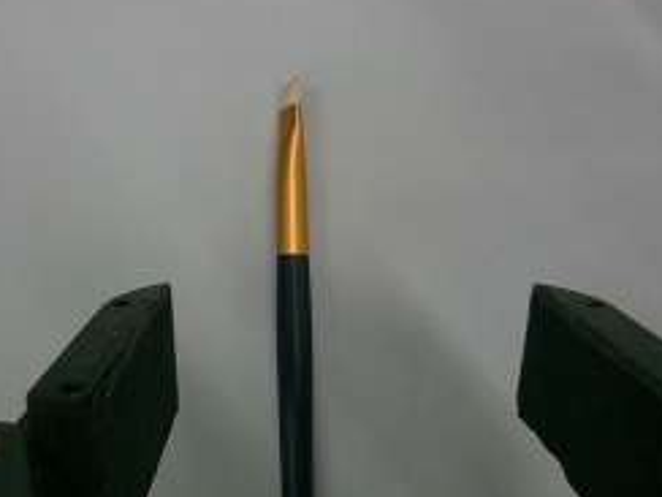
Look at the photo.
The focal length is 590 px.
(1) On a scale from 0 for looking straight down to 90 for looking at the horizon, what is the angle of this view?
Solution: 11 degrees
